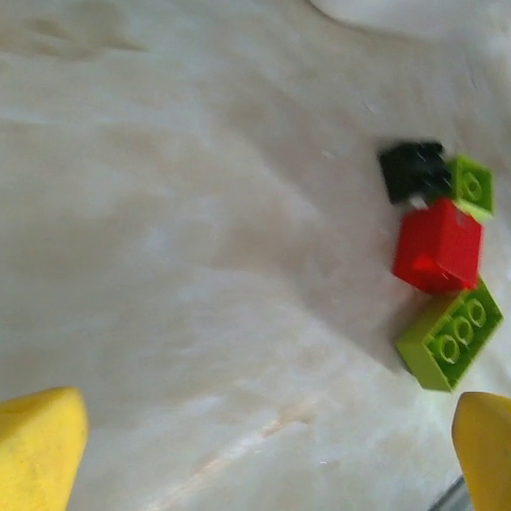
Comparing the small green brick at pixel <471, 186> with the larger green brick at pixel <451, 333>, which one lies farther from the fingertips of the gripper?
the small green brick
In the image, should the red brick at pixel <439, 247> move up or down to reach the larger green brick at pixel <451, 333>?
down
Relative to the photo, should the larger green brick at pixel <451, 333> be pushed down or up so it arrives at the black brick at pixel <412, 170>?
up
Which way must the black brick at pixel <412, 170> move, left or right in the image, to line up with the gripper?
left
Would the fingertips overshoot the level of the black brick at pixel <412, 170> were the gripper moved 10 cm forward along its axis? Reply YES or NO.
NO
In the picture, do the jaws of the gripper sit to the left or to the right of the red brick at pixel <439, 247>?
left
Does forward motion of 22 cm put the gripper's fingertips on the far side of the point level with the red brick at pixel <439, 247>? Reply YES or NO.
YES
